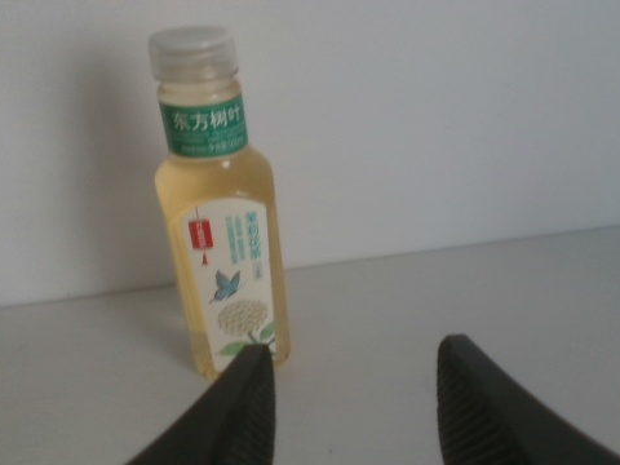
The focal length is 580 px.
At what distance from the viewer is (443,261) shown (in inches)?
18.99

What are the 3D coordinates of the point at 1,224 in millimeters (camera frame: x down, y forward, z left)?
(-6, 414, 210)

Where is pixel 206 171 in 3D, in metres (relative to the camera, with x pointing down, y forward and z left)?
(-0.033, 0.317, 0.056)

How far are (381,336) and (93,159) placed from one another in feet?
0.75

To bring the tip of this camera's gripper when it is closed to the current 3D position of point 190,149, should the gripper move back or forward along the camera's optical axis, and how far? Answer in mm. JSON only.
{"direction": "forward", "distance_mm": 193}

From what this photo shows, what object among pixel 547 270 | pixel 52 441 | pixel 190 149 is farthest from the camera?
pixel 547 270

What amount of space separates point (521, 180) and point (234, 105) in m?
0.26

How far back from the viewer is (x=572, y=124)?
441 mm

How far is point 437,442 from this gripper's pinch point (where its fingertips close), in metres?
0.23

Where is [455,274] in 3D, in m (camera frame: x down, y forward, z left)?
(0.034, 0.467, -0.117)

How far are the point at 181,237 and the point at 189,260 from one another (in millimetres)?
15

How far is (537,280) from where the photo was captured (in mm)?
455

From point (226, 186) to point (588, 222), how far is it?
13.05 inches

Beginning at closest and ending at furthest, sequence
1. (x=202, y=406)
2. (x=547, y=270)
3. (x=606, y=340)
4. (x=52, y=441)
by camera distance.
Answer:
(x=202, y=406), (x=52, y=441), (x=606, y=340), (x=547, y=270)

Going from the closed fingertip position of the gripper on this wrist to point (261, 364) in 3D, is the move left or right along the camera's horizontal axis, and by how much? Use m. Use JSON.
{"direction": "left", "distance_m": 0.019}

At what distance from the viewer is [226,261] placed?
340mm

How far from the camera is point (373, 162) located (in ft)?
1.42

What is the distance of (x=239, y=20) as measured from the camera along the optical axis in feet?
1.23

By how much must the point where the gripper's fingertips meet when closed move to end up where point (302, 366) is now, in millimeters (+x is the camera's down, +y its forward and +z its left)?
(57, 269, 15)

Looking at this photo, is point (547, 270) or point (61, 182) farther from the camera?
point (547, 270)

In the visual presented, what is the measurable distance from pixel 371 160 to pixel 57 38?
21.8cm

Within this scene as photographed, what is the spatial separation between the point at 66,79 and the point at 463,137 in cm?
27.3

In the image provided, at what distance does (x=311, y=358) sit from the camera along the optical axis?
15.49 inches

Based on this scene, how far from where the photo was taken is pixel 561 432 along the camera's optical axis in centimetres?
7.9

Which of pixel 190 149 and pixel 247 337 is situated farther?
pixel 247 337

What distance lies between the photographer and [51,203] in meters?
0.41

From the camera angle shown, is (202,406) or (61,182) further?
(61,182)
